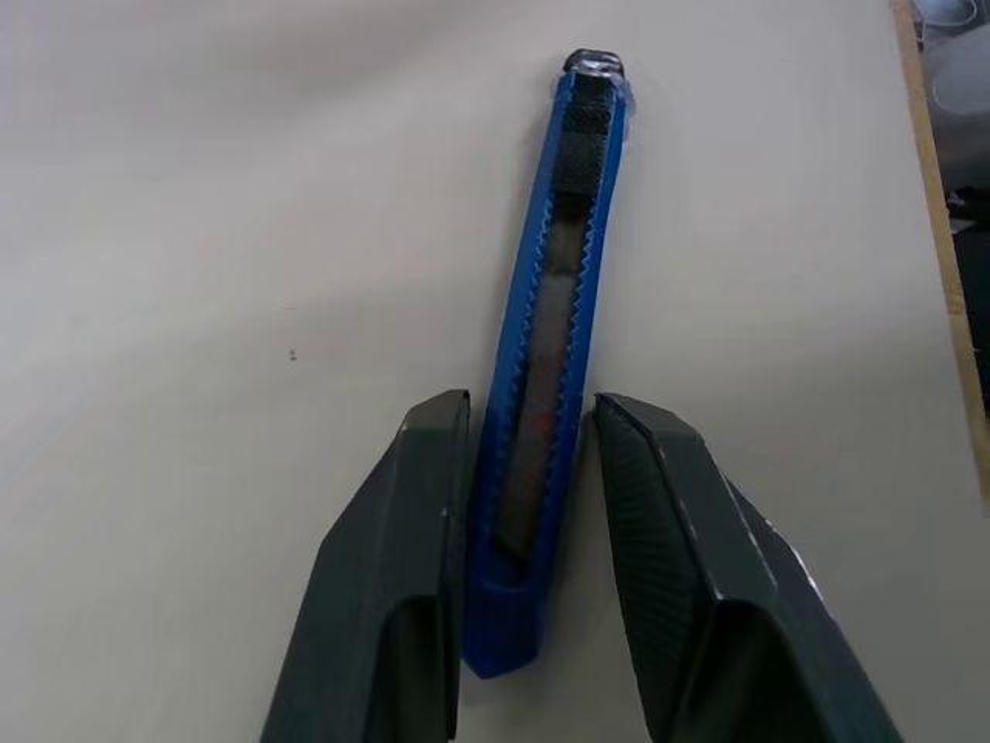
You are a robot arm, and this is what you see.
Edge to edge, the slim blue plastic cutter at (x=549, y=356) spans 14 mm.
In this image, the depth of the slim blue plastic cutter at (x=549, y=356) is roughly 94 mm.
